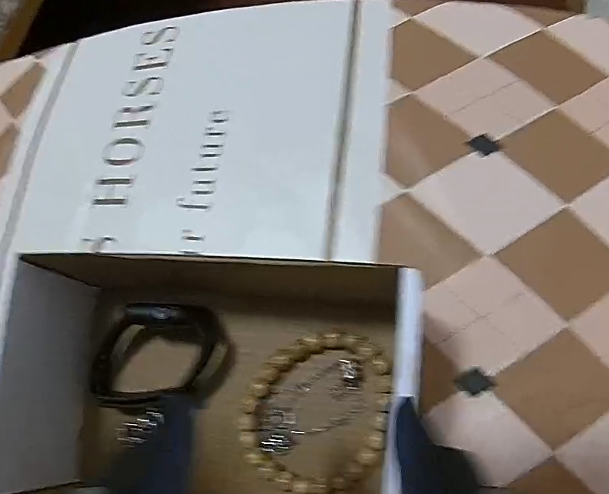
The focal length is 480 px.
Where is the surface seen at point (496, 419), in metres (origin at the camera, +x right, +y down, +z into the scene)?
(0.088, 0.077, 0.194)

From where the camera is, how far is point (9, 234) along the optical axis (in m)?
0.29

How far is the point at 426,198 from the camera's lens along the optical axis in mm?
233

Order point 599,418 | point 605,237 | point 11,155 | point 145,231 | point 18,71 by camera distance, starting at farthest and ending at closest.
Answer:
point 18,71 → point 11,155 → point 145,231 → point 605,237 → point 599,418

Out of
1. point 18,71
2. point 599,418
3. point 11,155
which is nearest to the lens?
point 599,418

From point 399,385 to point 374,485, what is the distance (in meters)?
0.09

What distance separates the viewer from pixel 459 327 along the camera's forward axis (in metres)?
0.21

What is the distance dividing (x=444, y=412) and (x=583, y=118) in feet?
0.58

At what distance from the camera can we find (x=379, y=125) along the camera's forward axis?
251 millimetres

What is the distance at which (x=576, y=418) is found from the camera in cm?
18.5

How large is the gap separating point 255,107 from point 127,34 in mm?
143

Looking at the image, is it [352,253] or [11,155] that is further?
[11,155]

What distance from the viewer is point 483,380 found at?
0.20m

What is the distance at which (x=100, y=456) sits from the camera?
22.6 cm

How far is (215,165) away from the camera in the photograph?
0.870ft

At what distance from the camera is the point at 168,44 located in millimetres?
306

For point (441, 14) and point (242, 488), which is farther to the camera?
point (441, 14)

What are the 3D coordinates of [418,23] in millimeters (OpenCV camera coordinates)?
(71, -140, 267)

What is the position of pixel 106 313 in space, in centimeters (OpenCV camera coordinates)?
(-11.1, 3.6, 24.9)

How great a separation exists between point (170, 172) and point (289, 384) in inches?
5.55

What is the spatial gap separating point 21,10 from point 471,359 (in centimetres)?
65.6

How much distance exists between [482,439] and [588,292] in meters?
0.09
